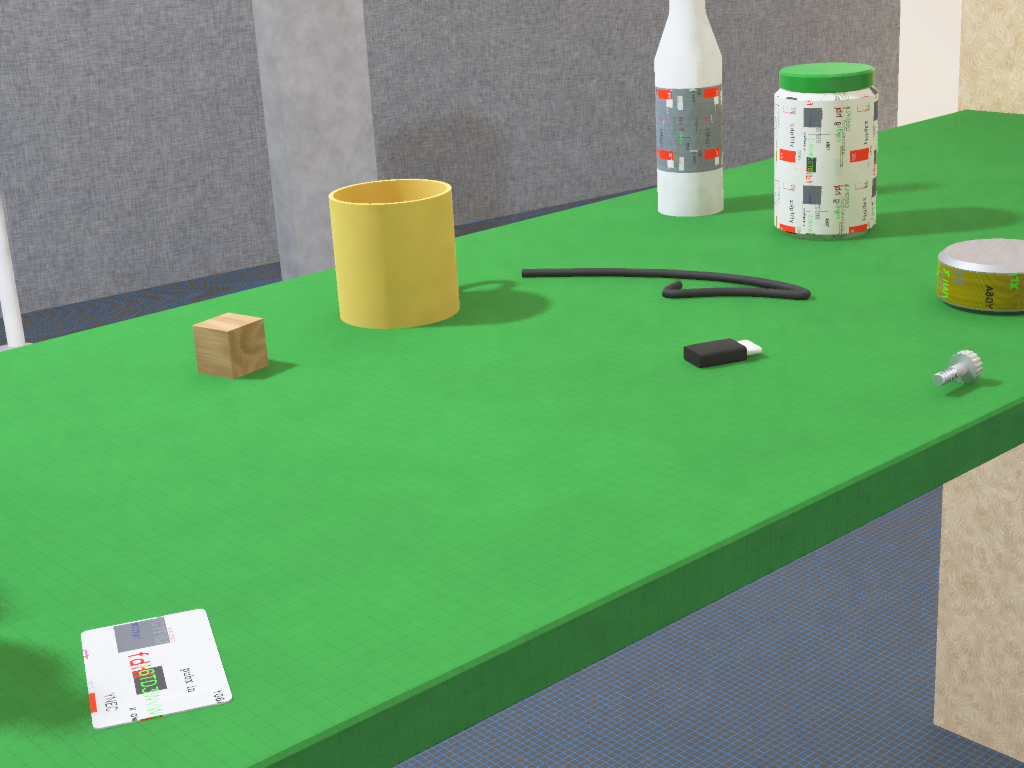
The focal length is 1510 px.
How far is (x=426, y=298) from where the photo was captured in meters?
1.080

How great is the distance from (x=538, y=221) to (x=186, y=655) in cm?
80.9

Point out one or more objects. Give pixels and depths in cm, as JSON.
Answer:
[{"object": "cube", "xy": [230, 345], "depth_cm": 98.2}]

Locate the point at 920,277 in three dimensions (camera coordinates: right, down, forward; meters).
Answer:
(0.306, -0.080, 1.131)

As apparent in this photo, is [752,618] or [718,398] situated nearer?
[718,398]

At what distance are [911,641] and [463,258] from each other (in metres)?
1.363

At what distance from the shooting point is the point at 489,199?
534.7 centimetres

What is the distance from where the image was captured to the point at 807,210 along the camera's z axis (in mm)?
1247

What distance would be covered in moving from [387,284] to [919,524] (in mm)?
1901

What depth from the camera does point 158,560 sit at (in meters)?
0.728

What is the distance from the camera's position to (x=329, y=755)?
0.576 metres

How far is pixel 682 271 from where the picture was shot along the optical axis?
3.809 ft

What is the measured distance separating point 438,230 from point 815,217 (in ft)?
1.147

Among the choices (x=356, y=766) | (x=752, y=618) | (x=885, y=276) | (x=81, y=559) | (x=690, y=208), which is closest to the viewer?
(x=356, y=766)

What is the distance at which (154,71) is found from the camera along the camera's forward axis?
4.549m

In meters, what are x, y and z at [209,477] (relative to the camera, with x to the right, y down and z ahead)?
(-0.166, 0.051, 0.827)

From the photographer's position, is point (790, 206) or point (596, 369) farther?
point (790, 206)

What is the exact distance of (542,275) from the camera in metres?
1.190
